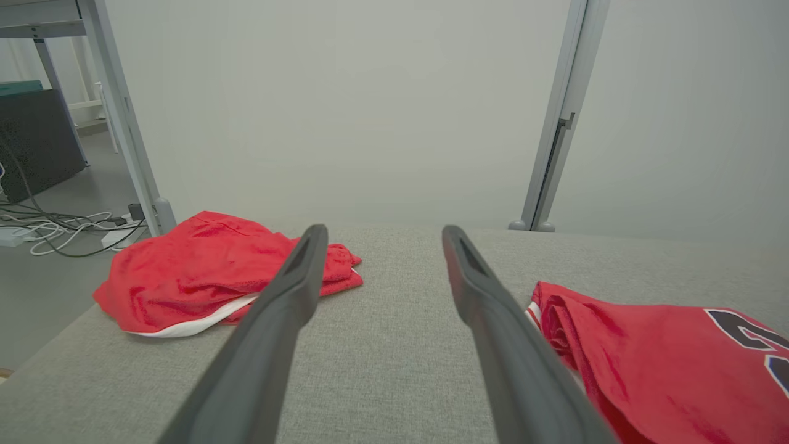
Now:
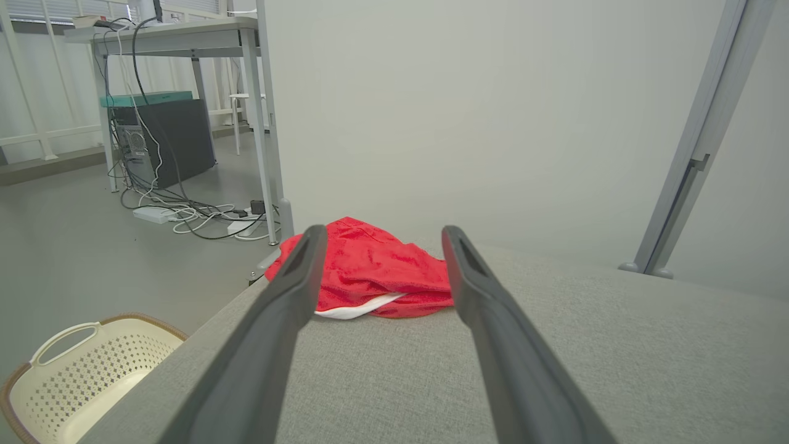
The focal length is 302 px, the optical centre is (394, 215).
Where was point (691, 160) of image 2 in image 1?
[560, 120]
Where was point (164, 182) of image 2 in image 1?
[15, 195]
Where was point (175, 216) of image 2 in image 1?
[32, 234]
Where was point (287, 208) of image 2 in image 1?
[166, 208]
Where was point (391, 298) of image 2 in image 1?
[246, 301]
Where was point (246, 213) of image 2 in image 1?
[125, 220]
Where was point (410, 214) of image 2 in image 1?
[309, 199]
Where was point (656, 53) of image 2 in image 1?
[522, 17]
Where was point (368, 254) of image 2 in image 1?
[225, 252]
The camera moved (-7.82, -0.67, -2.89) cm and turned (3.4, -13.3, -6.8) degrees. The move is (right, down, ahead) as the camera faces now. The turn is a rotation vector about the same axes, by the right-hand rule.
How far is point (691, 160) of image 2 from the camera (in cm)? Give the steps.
Same point in image 1: (560, 120)
Lens distortion: too large to triangulate
Depth by eye: about 58.0 cm
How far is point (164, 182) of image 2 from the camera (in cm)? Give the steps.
Same point in image 1: (15, 195)
Lens distortion: too large to triangulate
Depth by eye: about 170.4 cm
